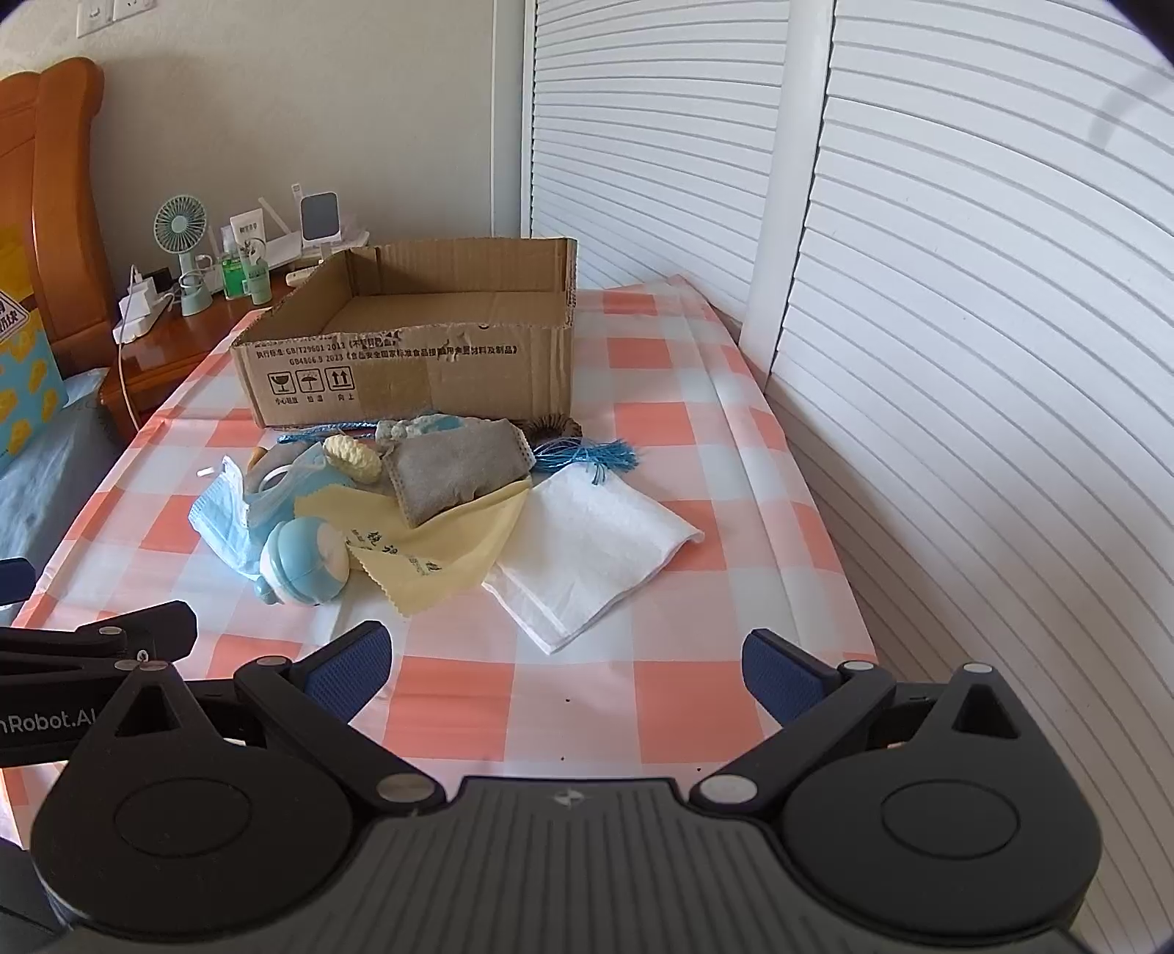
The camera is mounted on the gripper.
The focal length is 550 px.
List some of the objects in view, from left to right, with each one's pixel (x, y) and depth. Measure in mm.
1. white power strip: [141, 309]; 651 mm
2. small green fan: [180, 225]; 635 mm
3. green bottle: [232, 269]; 707 mm
4. blue face mask: [236, 525]; 275 mm
5. white tube: [246, 227]; 638 mm
6. green bottle: [257, 284]; 701 mm
7. light blue round toy: [304, 561]; 238 mm
8. gray cloth pouch: [431, 474]; 315 mm
9. yellow paper bag: [453, 551]; 292 mm
10. brown cardboard box: [479, 327]; 331 mm
11. blue tassel: [552, 456]; 344 mm
12. white paper napkin: [577, 545]; 292 mm

